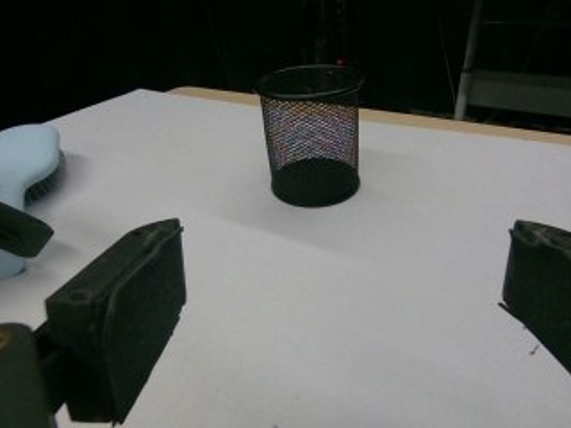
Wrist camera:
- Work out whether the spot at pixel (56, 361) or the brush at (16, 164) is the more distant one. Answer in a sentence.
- The brush at (16, 164) is farther.
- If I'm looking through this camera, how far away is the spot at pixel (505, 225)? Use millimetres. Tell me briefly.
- 290 millimetres, roughly.
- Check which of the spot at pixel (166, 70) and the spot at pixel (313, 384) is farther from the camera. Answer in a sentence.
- I'd go with the spot at pixel (166, 70).
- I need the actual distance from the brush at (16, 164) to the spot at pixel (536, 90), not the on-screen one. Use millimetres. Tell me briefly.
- About 1647 millimetres apart.
